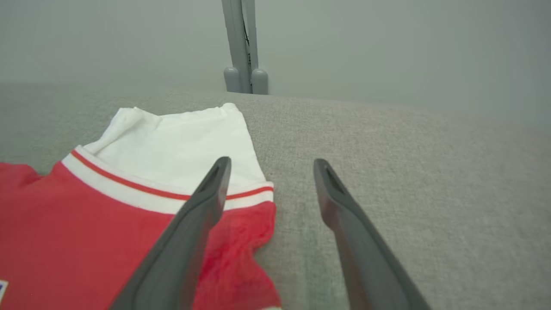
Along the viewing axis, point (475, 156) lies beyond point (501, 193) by 1 inch.
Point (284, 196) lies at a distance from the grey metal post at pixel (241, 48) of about 17 inches.
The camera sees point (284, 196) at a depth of 6 inches.
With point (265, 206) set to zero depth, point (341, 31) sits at 11 inches.
